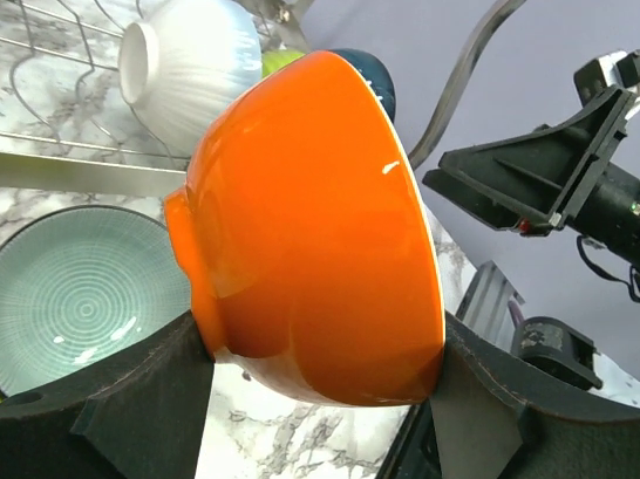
Q1. Tell me if the lime bowl at [74, 315] is farther away than the point at [227, 285].
A1. Yep

Q2. What's the depth to the point at [525, 274] (millimeters)?
A2. 725 millimeters

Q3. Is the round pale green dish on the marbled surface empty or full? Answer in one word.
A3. Empty

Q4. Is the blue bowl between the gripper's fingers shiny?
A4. The bowl between the fingers is shiny, but it's orange, not blue.

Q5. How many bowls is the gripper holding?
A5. Just one

